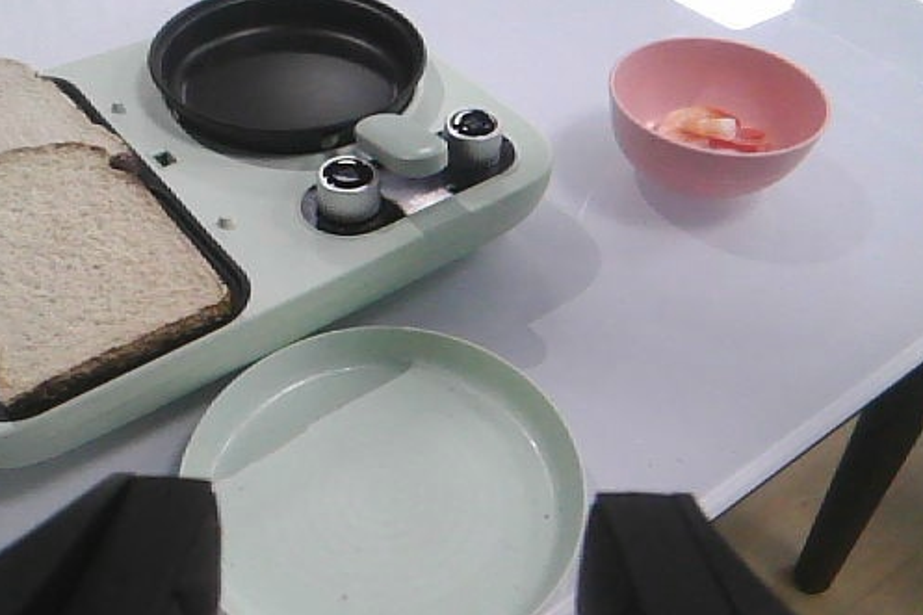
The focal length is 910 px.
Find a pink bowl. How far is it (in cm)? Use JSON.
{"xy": [675, 73], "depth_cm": 61.7}
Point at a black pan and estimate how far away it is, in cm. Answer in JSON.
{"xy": [262, 67], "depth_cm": 58.4}
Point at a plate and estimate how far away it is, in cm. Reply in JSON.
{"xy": [390, 467], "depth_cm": 43.7}
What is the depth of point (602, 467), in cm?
44.7
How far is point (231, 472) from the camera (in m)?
0.431
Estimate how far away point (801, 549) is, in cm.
129.3
